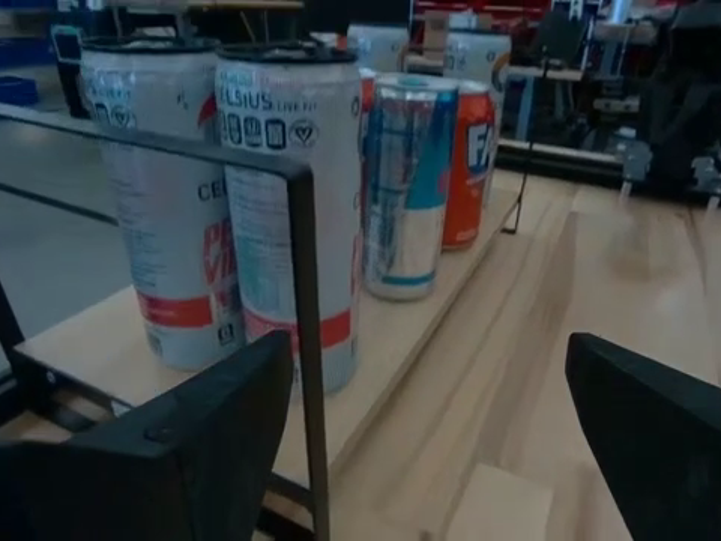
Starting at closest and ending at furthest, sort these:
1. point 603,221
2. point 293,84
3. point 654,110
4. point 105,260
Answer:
point 293,84
point 654,110
point 603,221
point 105,260

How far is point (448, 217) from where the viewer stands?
365 mm

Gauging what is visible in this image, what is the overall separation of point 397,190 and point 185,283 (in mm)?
126

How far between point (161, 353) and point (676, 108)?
46.4cm

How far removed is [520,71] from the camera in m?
2.626

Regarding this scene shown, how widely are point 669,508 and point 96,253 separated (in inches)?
99.21

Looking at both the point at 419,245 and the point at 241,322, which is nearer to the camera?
the point at 241,322

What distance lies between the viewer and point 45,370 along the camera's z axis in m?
0.273

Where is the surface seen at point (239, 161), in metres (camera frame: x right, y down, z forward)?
(-0.033, -0.030, 0.139)

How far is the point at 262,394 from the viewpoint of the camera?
84 mm

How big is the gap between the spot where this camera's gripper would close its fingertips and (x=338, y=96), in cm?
11.3

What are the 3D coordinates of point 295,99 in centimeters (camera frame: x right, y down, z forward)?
(-2.3, -6.0, 17.4)

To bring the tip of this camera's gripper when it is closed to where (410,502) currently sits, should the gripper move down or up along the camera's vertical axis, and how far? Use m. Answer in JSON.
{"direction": "down", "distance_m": 0.096}

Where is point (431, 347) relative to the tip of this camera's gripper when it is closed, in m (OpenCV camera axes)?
(0.033, 0.035, 0.239)

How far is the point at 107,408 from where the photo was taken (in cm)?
25.5

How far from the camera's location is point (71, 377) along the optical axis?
0.259 metres

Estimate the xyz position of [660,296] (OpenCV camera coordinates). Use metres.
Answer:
(0.267, 0.023, 0.411)

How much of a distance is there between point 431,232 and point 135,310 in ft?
0.620

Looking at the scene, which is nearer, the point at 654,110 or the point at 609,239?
the point at 654,110

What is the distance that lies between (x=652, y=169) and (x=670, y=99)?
0.252 metres

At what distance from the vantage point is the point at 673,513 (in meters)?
0.071

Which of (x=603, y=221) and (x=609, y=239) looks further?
(x=603, y=221)

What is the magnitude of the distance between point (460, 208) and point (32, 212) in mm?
2929

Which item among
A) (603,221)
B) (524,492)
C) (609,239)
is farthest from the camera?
(603,221)

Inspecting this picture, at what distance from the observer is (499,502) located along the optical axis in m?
0.240

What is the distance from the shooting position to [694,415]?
67 millimetres

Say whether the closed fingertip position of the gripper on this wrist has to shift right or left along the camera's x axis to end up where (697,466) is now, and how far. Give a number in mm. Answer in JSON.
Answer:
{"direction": "right", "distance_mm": 30}
